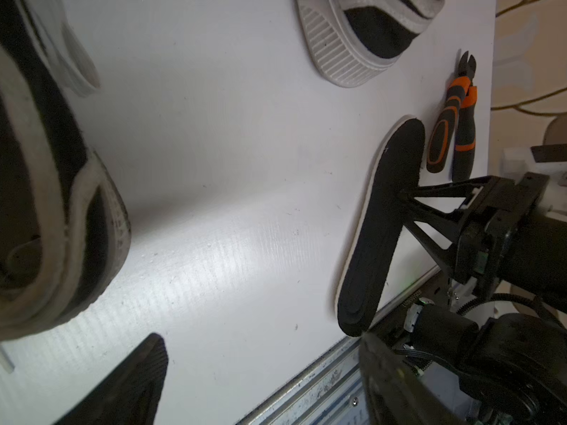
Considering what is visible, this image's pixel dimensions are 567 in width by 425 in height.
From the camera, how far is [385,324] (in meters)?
0.310

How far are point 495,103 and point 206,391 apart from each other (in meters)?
0.605

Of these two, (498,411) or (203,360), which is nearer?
(203,360)

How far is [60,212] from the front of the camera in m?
0.064

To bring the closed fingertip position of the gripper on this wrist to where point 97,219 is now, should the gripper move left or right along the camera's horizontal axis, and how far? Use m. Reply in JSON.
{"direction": "left", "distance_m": 0.062}

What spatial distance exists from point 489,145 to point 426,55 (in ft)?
0.982

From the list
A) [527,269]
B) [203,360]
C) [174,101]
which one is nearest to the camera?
[174,101]

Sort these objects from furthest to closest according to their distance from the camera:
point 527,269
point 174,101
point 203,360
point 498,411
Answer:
point 498,411 → point 527,269 → point 203,360 → point 174,101

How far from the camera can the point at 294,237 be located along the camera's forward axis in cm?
21.3

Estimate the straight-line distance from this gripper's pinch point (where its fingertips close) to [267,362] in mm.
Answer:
143

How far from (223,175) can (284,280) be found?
4.10 inches

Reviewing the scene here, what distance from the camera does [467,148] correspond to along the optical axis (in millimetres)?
335

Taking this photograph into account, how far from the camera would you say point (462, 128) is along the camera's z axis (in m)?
0.328

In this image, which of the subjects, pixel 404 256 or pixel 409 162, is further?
pixel 404 256

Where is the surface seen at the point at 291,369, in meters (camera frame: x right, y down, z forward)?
(0.006, 0.144, 0.234)

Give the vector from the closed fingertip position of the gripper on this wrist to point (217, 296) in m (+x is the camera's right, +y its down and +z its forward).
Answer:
(-0.043, 0.010, 0.083)

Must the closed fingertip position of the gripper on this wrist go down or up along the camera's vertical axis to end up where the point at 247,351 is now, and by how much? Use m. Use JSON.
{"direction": "down", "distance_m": 0.061}

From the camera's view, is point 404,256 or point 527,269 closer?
point 527,269

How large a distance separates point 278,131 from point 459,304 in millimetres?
430

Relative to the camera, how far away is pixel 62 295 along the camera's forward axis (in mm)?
64

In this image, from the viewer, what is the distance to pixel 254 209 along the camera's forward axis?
7.33 inches

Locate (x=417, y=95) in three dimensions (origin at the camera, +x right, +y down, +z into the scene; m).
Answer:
(0.152, -0.125, 0.288)

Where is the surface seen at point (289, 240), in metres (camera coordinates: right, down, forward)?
(0.004, 0.023, 0.210)

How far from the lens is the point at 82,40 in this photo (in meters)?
0.114

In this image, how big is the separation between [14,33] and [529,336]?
39.6 centimetres

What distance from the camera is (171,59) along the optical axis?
0.139m

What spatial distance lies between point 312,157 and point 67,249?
0.180m
